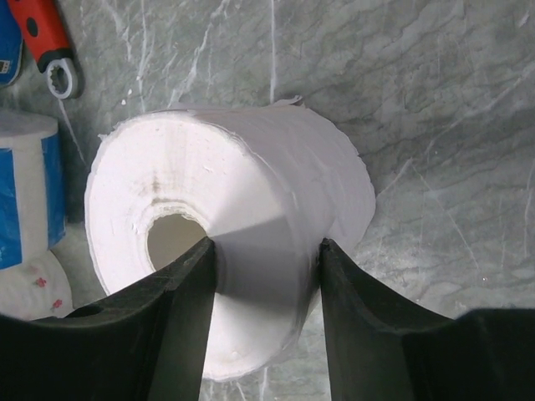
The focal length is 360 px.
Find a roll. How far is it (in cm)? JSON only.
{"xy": [247, 175], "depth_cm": 12.3}
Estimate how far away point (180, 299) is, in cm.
9.2
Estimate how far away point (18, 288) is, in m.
0.327
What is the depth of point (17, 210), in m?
0.263
